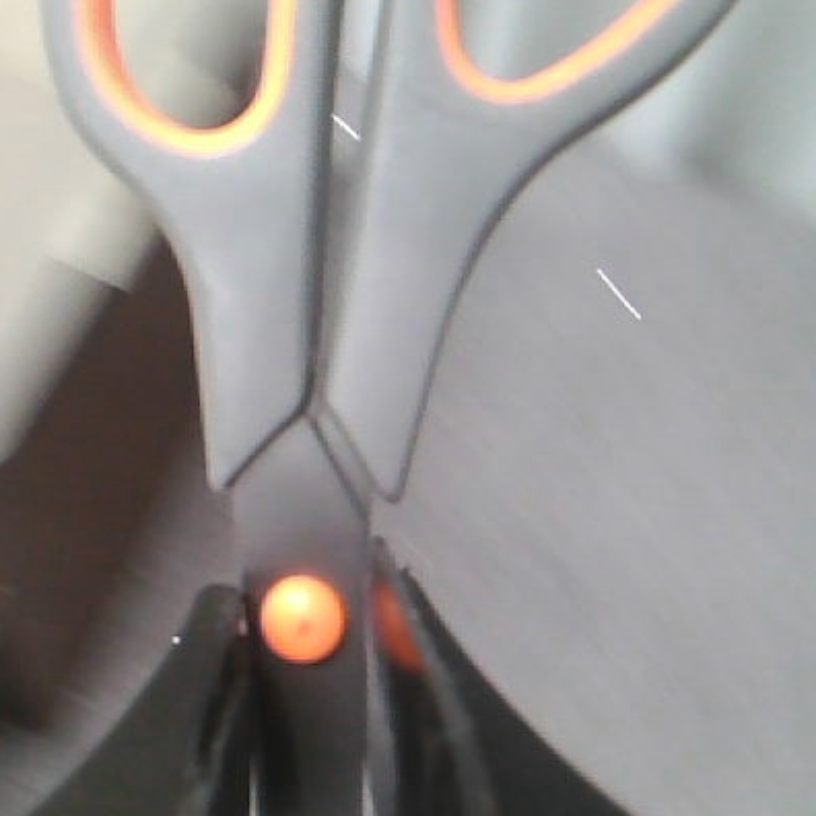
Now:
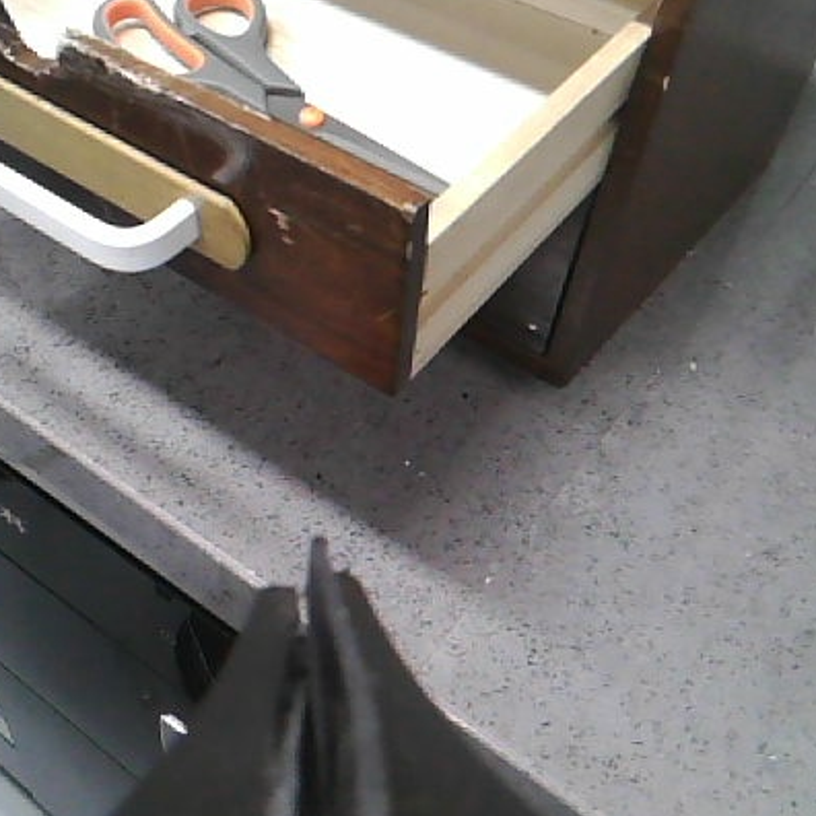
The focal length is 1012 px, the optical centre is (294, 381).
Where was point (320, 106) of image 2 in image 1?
out of view
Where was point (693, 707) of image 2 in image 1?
out of view
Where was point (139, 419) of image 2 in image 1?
out of view
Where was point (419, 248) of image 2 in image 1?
out of view
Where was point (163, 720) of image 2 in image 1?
out of view
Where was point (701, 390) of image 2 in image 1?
hidden
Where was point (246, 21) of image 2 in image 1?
out of view
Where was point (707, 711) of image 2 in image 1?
out of view
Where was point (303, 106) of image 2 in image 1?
out of view
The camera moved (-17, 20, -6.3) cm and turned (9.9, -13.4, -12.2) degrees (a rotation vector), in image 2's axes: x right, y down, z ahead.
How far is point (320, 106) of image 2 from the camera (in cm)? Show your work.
Match in image 1: out of view, so can't triangulate
Estimated depth ≈ 41.8 cm
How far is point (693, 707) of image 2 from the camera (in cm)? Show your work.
Match in image 1: out of view, so can't triangulate
Estimated depth ≈ 37.1 cm
